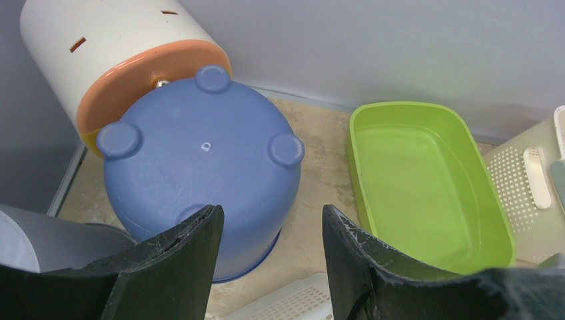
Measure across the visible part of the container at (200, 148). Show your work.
Physical size ≈ 18.8 cm
Edge pixels: (132, 235), (281, 114)
Apparent size = √((281 - 132)² + (235 - 114)²) = 192 px
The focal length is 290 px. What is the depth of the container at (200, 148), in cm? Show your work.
Depth = focal length · physical size / apparent size = 290 · 18.8 / 192 = 28.4 cm
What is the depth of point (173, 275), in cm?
8.1
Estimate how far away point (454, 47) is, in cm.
49.6
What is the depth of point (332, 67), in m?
0.57
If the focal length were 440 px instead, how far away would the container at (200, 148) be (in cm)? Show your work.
Depth = focal length · physical size / apparent size = 440 · 18.8 / 192 = 43.1 cm
